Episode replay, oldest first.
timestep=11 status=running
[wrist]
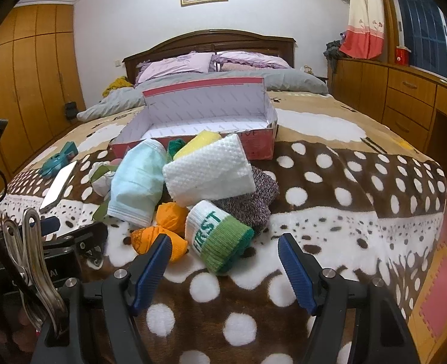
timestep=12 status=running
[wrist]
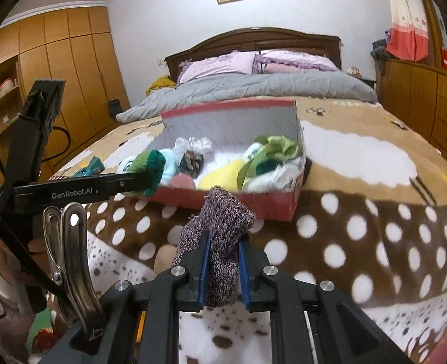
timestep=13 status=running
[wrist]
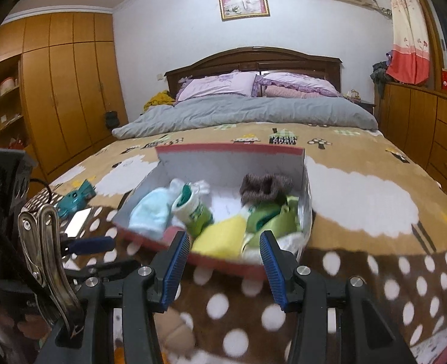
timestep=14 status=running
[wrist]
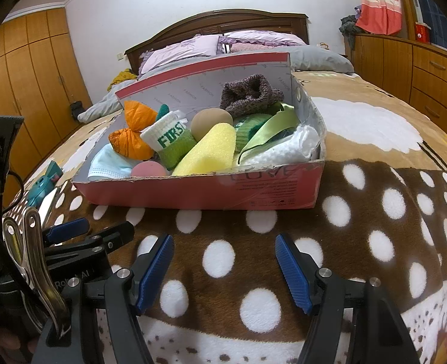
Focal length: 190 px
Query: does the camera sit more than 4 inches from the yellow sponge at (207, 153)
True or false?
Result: true
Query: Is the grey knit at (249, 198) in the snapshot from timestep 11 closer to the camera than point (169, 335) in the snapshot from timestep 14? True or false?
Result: false
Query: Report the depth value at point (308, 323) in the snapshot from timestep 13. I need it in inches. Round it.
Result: 2 inches
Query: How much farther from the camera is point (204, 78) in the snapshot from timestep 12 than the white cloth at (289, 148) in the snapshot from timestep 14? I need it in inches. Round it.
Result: 49 inches
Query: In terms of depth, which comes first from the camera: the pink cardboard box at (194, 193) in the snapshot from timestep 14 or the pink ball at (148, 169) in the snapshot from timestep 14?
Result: the pink cardboard box
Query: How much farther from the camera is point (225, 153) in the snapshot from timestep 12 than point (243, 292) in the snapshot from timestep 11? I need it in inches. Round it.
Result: 8 inches
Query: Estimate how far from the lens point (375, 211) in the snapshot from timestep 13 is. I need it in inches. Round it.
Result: 10 inches
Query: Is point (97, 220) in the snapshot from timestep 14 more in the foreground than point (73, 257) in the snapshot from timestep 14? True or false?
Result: false
